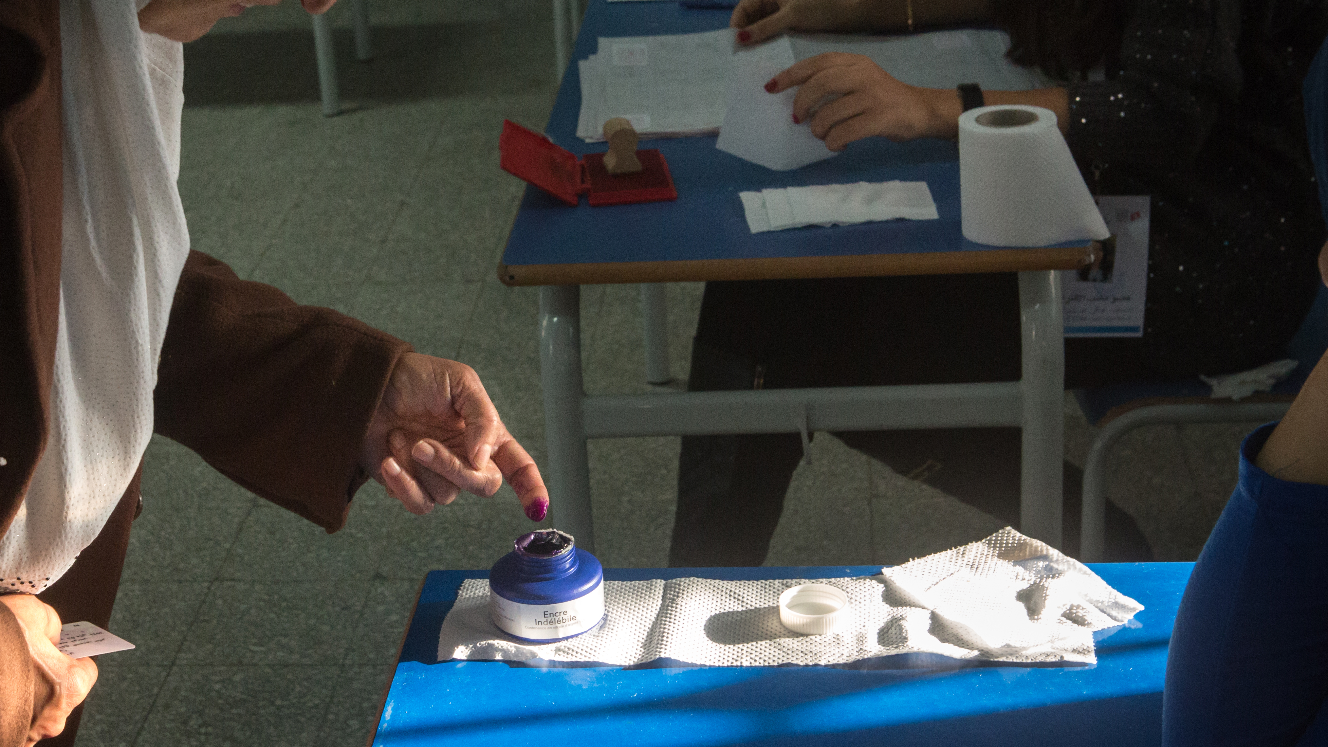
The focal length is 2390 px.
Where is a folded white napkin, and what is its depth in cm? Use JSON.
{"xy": [878, 615], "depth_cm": 160.3}
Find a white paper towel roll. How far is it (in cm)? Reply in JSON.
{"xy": [1021, 181], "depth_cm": 198.1}
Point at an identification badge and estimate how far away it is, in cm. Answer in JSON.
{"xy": [1113, 275], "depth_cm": 215.8}
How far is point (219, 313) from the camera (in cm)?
172.0
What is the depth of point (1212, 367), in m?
2.188
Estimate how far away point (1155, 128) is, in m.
2.126
